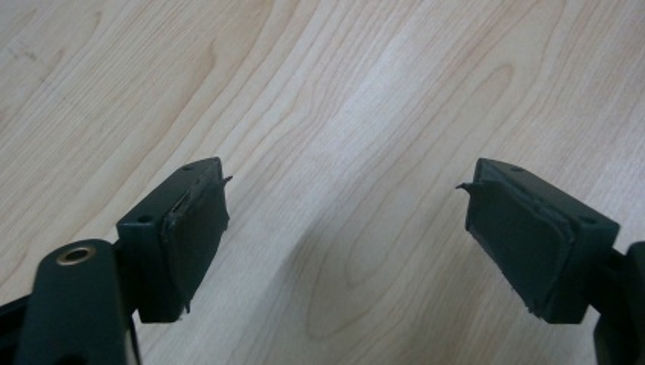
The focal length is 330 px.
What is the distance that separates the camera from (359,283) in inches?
4.54

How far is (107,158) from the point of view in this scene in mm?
161

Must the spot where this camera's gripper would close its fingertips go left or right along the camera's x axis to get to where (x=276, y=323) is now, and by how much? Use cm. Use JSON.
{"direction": "left", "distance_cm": 2.7}

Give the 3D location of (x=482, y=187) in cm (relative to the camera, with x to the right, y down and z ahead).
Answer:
(4.4, 0.2, 9.0)

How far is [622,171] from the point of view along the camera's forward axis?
0.11m

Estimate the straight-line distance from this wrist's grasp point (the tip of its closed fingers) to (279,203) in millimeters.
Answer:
34

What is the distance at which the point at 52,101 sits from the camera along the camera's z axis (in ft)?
0.61

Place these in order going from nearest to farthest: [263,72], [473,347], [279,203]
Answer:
1. [473,347]
2. [279,203]
3. [263,72]

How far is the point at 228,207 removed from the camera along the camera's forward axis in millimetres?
136

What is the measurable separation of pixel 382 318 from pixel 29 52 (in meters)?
0.26

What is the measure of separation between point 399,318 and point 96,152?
161 millimetres

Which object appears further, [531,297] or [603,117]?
[603,117]

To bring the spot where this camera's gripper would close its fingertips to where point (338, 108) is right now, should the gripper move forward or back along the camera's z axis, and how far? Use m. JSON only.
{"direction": "forward", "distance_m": 0.029}

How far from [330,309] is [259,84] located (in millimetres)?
105

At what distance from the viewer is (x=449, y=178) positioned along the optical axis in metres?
0.12

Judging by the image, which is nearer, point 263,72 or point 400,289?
point 400,289

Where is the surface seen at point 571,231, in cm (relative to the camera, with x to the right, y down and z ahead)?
(5.0, 1.0, 6.5)

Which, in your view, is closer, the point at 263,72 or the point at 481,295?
the point at 481,295

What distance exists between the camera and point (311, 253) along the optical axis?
4.81 inches

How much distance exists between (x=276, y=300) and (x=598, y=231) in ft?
0.31

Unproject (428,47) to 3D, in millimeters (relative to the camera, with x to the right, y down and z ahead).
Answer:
(47, -58, 142)

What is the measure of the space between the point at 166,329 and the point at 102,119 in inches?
4.53

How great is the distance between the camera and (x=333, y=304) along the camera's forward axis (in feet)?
0.38

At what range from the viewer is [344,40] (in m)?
0.15

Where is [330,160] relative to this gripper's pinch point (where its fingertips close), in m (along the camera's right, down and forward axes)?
(-0.007, -0.015, 0.021)

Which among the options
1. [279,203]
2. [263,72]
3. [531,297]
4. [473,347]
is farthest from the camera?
[263,72]
